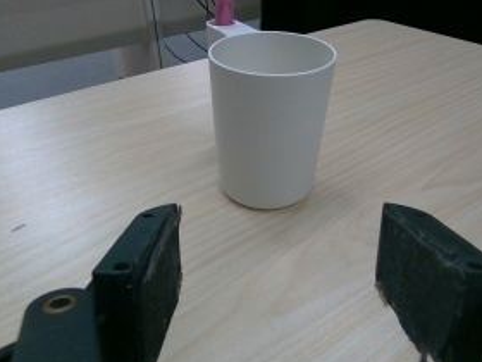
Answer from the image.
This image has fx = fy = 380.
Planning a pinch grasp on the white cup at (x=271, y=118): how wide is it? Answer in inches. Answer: Close to 2.6 inches.
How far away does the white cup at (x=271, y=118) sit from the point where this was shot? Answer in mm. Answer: 205 millimetres or so.
